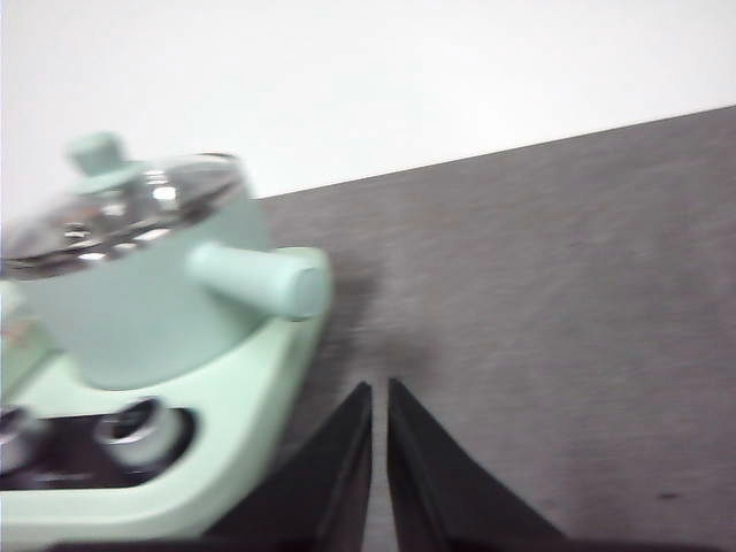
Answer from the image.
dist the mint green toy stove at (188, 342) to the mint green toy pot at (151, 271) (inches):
1.9
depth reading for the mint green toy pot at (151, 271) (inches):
11.0
